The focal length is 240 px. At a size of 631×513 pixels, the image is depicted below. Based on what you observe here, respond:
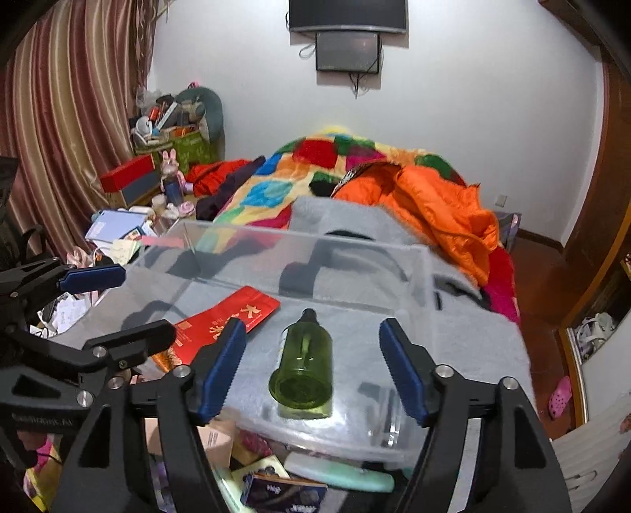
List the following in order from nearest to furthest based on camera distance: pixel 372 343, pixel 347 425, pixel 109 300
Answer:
pixel 347 425
pixel 372 343
pixel 109 300

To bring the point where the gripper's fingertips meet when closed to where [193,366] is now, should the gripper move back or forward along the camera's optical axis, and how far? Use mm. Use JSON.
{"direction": "back", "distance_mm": 55}

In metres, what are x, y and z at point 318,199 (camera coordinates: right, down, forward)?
(0.014, -0.111, 0.419)

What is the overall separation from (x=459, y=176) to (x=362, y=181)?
0.46m

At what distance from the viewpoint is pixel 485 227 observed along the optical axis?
428 mm

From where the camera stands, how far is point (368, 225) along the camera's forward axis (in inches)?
14.95

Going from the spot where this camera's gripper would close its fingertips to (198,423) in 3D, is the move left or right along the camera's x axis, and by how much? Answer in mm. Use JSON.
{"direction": "left", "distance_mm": 35}

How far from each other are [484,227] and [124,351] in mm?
591

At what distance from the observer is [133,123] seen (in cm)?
135.8

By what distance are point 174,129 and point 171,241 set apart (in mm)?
1678

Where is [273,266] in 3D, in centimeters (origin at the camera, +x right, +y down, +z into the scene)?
(-3.7, 0.4, 24.5)

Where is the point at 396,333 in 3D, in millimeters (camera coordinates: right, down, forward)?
(37, 31, 97)

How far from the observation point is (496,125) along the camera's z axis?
108.4cm

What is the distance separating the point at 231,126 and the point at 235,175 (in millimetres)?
1032

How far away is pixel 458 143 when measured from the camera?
1291 millimetres

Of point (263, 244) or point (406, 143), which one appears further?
point (406, 143)

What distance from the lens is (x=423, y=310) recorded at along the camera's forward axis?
148mm

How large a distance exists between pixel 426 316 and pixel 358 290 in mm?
101

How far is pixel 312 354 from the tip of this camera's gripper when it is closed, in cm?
2.6

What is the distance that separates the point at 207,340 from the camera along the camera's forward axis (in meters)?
0.19

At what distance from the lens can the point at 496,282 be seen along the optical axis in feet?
1.62

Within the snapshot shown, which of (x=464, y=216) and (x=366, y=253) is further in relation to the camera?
(x=464, y=216)

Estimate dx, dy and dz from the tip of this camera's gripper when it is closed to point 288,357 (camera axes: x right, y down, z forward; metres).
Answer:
(-0.014, 0.022, 0.014)

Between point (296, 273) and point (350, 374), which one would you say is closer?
point (350, 374)

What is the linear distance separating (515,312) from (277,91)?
1.78 meters

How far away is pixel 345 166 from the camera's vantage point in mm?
753

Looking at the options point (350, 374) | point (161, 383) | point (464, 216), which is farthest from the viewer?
point (464, 216)
